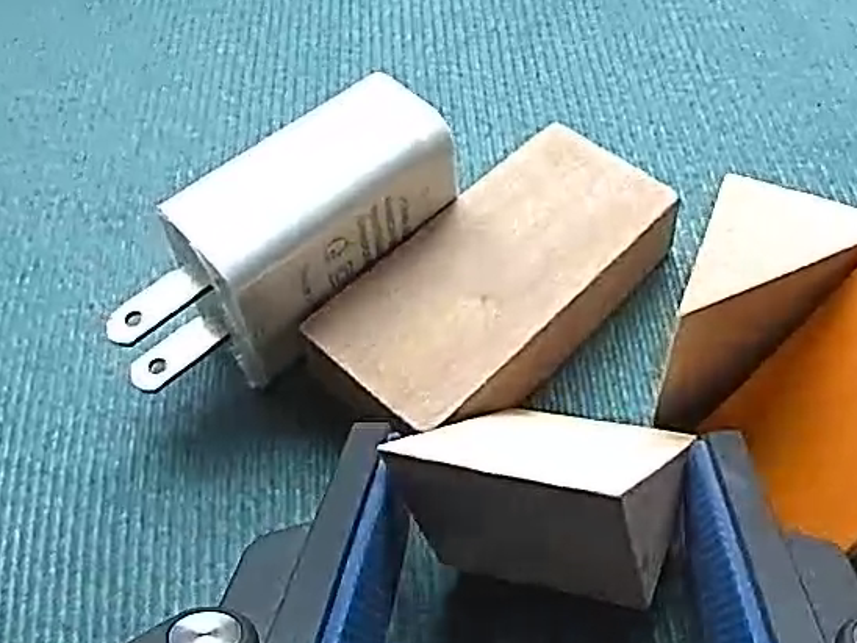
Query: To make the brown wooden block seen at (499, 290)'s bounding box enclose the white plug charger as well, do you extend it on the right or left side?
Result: left
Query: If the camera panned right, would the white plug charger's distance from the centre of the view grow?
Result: yes
